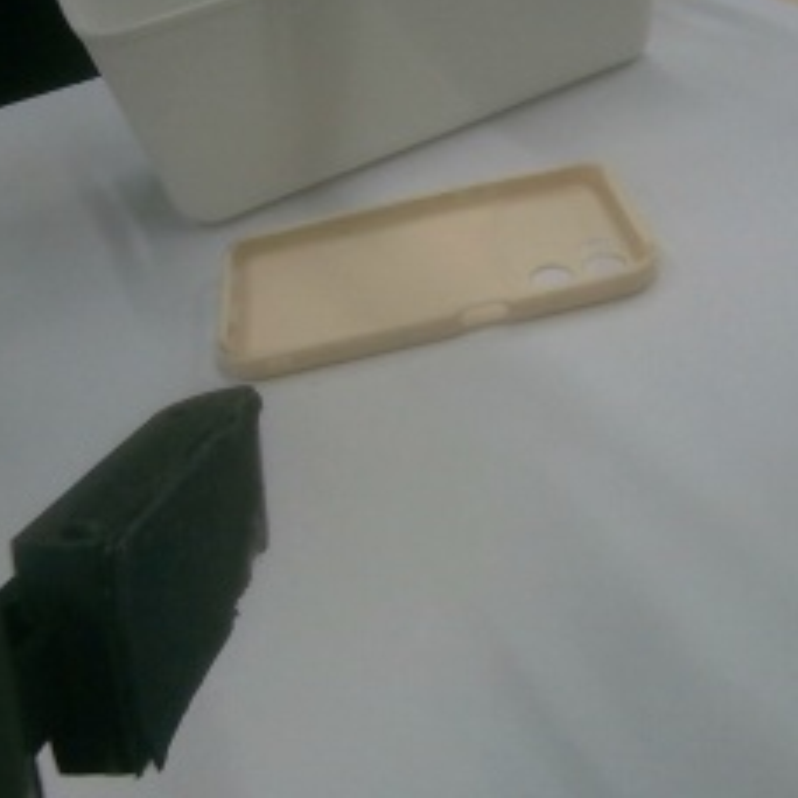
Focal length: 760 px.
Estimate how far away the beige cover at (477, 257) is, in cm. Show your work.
Physical size: about 16.8 cm
Edges: (222, 316), (639, 221)
Size in pixels = sqrt((639 - 222)^2 + (316 - 221)^2) = 428 px
Depth = focal length * physical size / size in pixels = 760 * 16.8 / 428 = 29.8 cm
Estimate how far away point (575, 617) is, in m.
0.20
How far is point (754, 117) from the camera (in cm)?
35.9
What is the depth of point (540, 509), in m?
0.23
